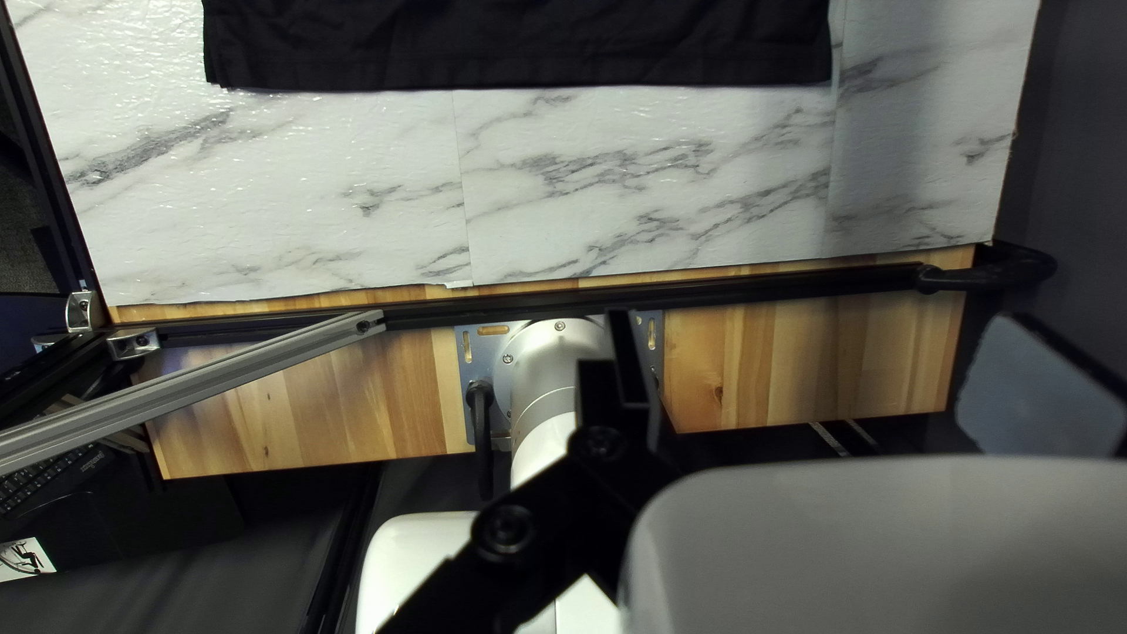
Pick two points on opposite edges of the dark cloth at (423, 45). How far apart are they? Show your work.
Actual size ≈ 47.1 cm
Edge pixels: (204, 45), (829, 45)
Size in the image = 829 − 204 = 625 px
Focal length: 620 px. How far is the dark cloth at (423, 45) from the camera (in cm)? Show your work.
Depth = focal length × actual size / size in the image = 620 × 47.1 / 625 = 46.7 cm
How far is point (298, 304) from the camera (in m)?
0.53
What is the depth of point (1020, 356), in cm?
13.2
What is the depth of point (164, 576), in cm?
90.8
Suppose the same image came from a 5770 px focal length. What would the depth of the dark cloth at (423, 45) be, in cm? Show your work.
Depth = focal length × actual size / size in the image = 5770 × 47.1 / 625 = 434.8 cm
